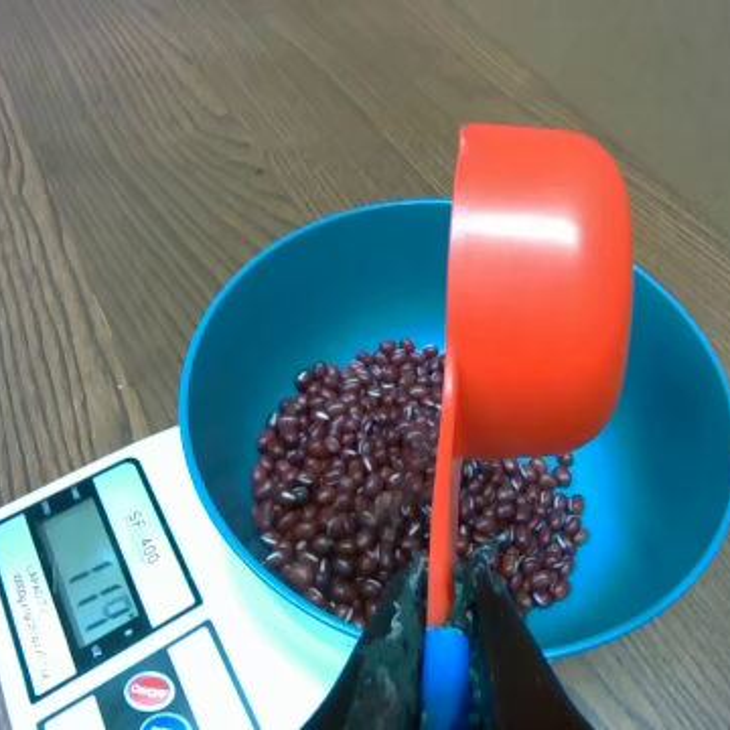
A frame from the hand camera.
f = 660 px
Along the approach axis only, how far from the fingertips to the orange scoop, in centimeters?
2
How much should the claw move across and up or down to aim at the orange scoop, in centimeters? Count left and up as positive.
-1, +5
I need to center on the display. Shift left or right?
left
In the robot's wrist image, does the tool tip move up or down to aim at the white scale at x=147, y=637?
down
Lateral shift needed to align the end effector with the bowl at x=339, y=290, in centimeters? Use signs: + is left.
+5
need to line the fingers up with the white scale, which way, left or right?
left
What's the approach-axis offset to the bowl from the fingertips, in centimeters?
17
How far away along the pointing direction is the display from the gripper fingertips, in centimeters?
10
